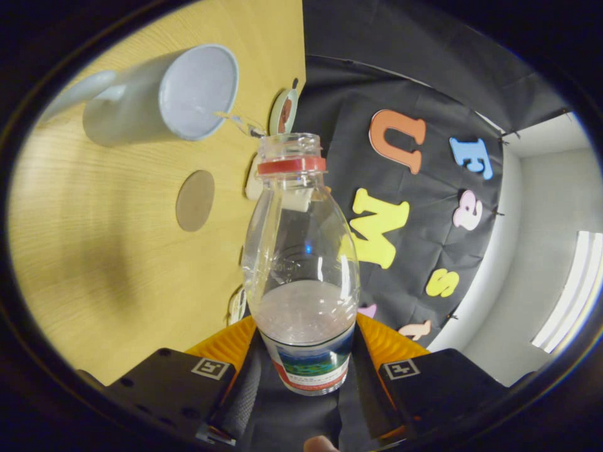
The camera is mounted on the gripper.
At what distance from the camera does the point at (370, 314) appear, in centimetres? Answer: The point at (370, 314) sits about 94.6 cm away.
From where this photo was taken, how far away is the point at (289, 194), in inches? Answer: Its depth is about 3.5 in.
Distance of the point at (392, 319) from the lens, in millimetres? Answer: It's about 978 mm away.
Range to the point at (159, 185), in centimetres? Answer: 22.6 cm, roughly.
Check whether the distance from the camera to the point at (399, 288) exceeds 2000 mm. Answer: no
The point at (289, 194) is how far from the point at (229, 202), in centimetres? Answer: Somewhere around 40.2 cm.
